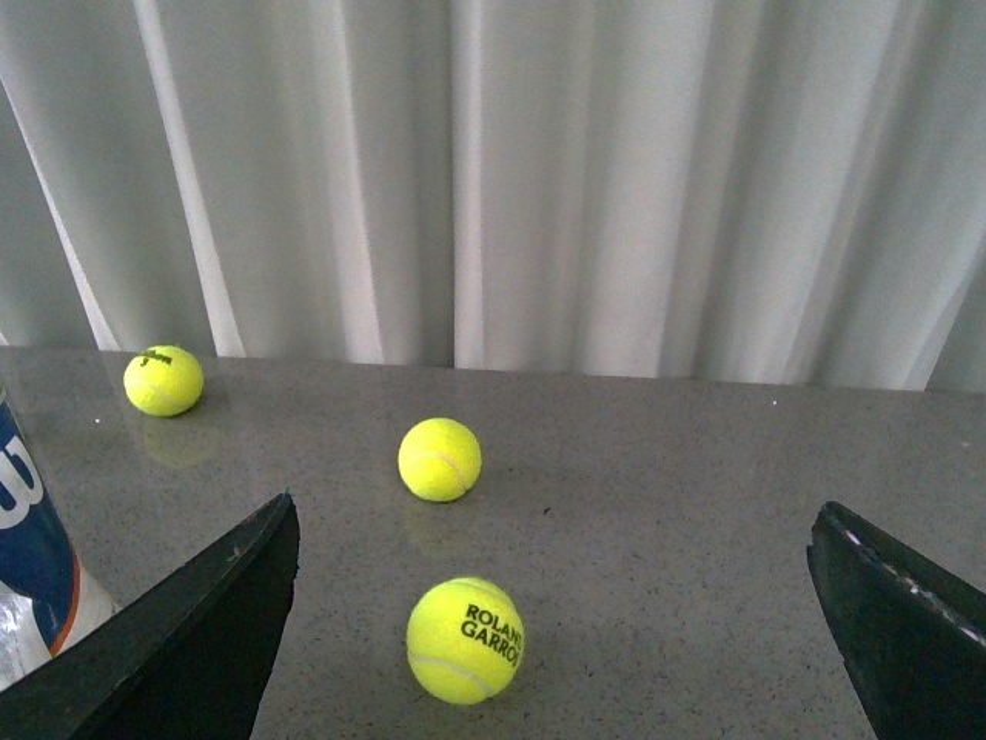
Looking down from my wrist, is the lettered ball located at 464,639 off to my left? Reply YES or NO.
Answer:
YES
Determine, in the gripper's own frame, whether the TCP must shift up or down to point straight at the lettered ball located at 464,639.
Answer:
down
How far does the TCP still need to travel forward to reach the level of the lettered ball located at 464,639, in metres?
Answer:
0.139 m
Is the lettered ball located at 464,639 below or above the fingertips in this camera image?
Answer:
below
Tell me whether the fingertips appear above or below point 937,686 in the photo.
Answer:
above
